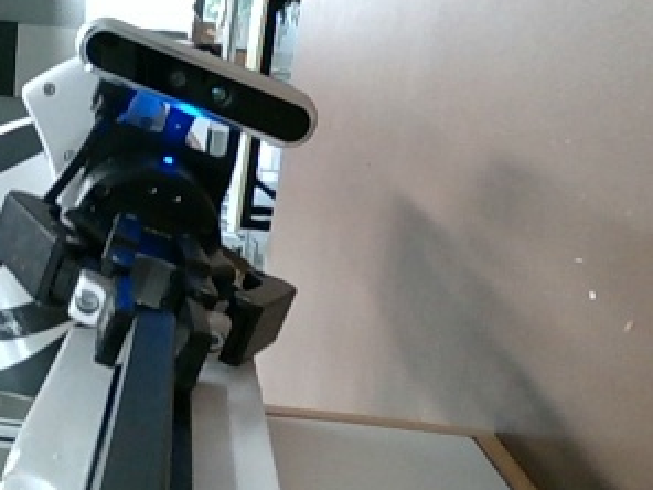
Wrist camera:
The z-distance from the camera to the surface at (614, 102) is 348 millimetres.
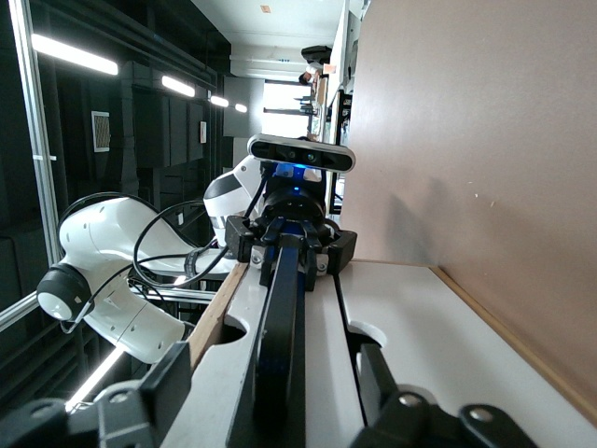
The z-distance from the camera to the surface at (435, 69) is 450 millimetres.
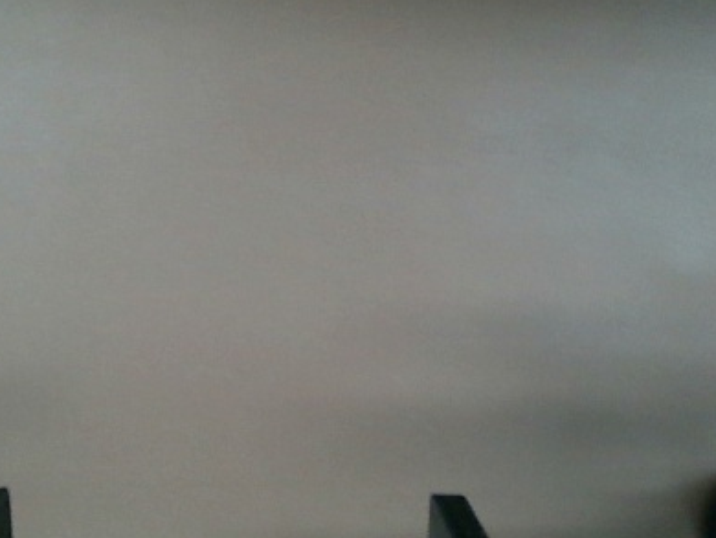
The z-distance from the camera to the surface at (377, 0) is 459 millimetres.
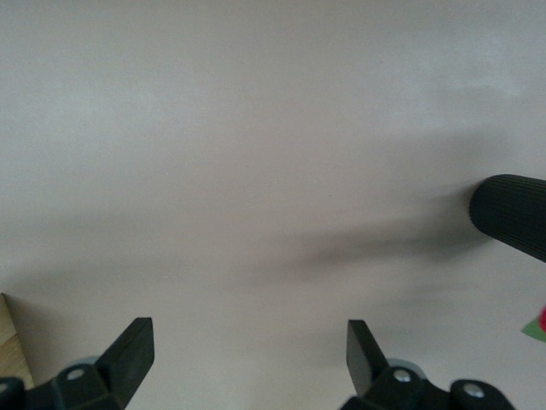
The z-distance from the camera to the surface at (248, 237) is 519 millimetres.
